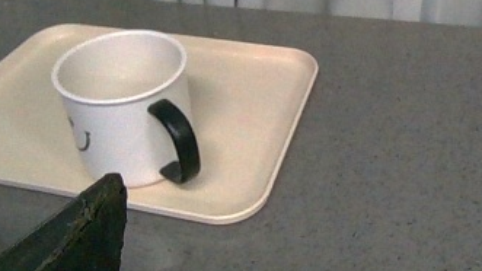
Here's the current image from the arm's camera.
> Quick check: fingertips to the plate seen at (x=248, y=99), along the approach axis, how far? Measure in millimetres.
approx. 364 millimetres
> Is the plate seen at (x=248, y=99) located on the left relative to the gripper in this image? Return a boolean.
true
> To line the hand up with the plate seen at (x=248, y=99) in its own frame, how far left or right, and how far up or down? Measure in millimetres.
74 millimetres to the left and 222 millimetres down
